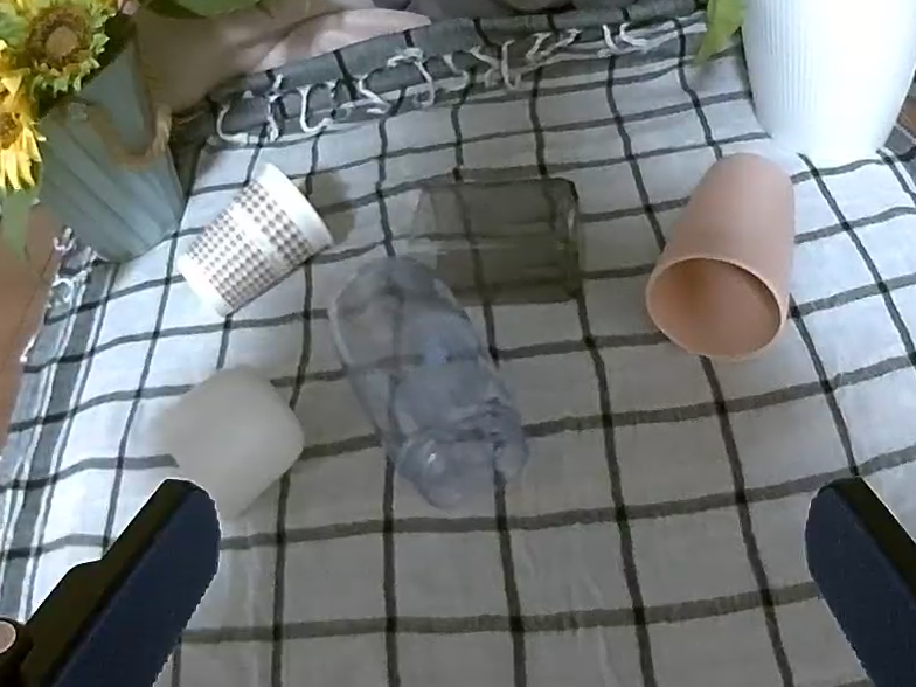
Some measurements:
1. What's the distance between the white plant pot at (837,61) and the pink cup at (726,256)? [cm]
About 17.5 cm
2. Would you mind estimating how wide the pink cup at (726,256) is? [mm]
About 66 mm
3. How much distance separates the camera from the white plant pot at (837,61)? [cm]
About 40.4 cm
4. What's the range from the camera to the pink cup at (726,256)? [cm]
About 33.6 cm
